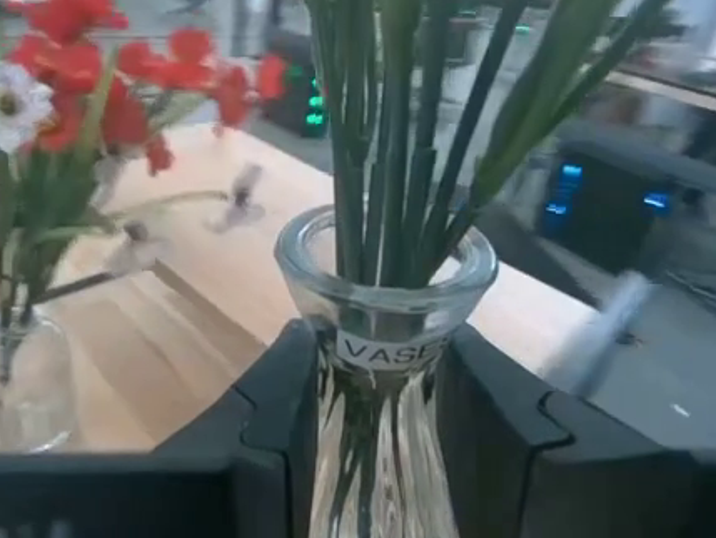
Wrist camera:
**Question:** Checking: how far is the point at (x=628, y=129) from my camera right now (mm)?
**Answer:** 3032

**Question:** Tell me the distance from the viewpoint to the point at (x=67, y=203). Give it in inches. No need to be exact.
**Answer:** 10

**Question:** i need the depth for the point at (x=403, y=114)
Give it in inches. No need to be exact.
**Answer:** 3

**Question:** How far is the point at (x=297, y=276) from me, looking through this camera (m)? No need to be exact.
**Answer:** 0.09

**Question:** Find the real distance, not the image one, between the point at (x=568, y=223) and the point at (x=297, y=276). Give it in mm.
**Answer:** 3071

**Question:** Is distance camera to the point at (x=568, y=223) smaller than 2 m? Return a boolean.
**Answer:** false

